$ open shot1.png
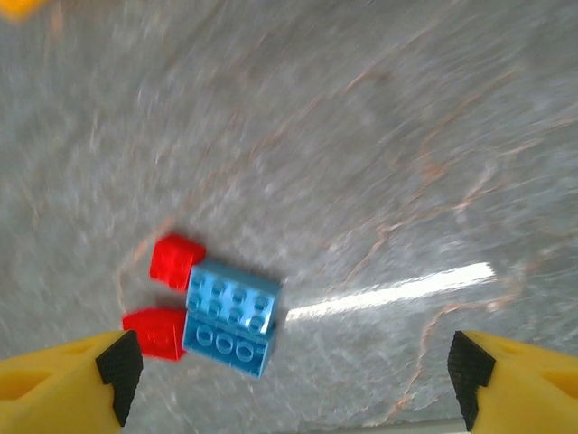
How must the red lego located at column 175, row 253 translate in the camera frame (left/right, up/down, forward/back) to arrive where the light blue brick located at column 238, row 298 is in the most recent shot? Right 4.6 centimeters, down 3.0 centimeters, back 0.7 centimeters.
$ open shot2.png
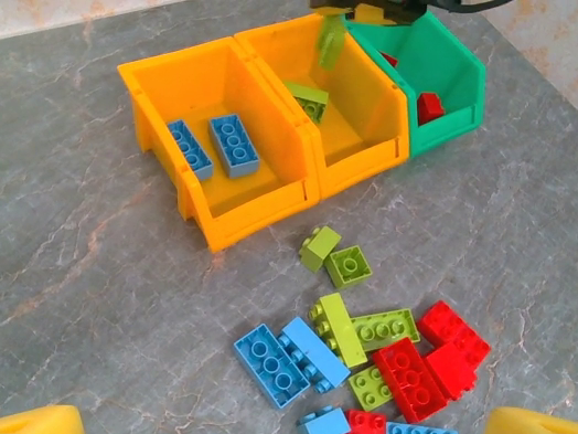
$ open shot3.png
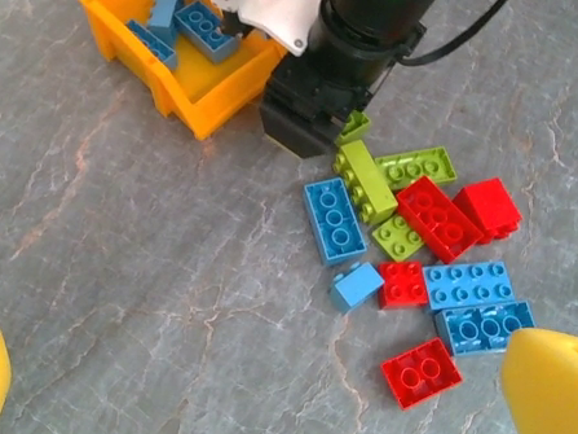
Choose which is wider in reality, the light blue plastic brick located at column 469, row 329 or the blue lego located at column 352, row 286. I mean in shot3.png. The light blue plastic brick.
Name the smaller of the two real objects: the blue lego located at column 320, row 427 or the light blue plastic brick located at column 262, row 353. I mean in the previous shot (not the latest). The blue lego.
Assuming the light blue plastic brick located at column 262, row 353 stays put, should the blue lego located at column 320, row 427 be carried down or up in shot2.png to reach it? Up.
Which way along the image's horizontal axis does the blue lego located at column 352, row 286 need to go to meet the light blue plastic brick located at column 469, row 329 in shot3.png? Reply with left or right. Right.
